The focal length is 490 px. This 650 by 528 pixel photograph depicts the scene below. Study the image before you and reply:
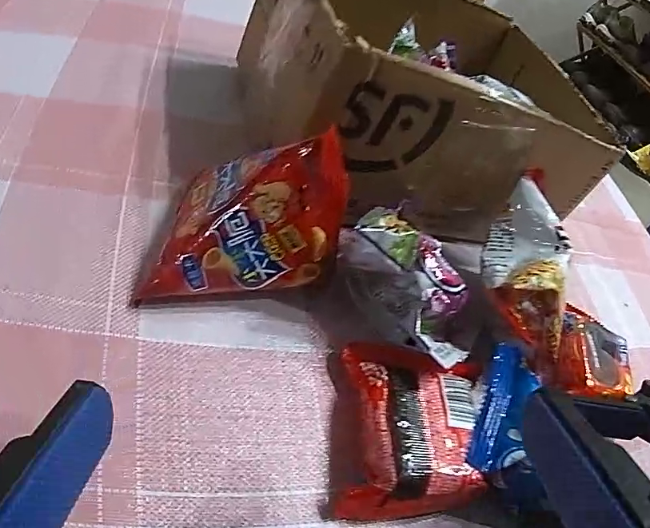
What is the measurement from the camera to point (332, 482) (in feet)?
0.729

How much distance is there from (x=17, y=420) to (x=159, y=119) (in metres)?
0.237

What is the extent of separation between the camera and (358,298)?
28.1 centimetres

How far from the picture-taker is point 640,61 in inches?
70.64

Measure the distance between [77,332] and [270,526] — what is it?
0.422 ft

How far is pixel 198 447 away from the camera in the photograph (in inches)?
8.23

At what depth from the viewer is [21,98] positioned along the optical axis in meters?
0.296

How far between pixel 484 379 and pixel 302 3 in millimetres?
244

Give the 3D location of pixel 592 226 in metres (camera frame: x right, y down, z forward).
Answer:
(0.303, -0.040, 0.501)

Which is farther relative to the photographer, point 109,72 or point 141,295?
point 109,72

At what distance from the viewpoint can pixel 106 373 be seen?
21.2 cm

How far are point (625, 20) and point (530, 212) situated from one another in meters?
2.360

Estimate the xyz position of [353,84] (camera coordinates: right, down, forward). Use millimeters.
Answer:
(15, -92, 243)

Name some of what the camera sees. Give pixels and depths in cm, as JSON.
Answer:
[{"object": "box", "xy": [411, 112], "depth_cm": 26.3}, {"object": "flat red packet", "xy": [403, 431], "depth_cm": 21.5}, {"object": "blue pack", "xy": [499, 423], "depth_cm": 22.9}, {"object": "red chip bag", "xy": [251, 232], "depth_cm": 22.8}]

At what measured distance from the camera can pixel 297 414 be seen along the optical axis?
0.786 feet

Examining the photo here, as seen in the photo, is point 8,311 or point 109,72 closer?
point 8,311

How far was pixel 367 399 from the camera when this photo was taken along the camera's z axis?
0.232 metres
